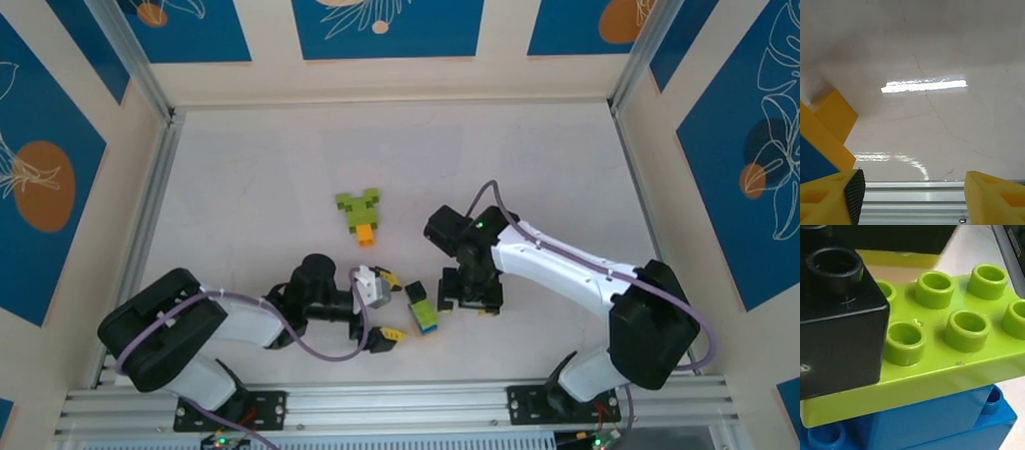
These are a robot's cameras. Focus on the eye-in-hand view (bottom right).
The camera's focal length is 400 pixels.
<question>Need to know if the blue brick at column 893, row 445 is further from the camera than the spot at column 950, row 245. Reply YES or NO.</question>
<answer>NO</answer>
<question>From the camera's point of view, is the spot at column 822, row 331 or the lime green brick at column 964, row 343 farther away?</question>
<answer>lime green brick at column 964, row 343</answer>
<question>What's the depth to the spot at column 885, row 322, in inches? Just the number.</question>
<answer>2.8</answer>
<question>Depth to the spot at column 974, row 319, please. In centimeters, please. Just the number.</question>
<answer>9.4</answer>
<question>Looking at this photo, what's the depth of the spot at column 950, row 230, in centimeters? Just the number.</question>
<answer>10.9</answer>
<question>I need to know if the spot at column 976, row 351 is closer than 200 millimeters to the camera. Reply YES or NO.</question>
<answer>YES</answer>
